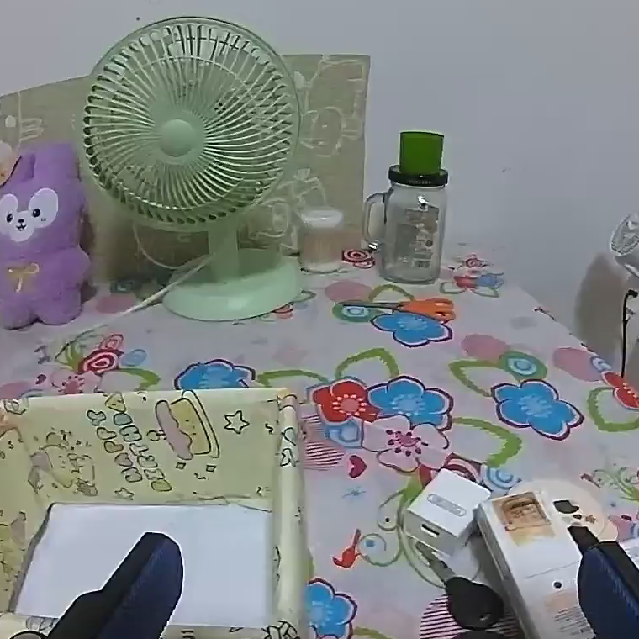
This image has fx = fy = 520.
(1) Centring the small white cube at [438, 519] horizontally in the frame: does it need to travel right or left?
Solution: left
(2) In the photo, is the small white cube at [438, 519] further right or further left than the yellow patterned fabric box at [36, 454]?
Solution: right
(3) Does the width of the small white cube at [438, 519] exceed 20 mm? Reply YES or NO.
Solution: YES.
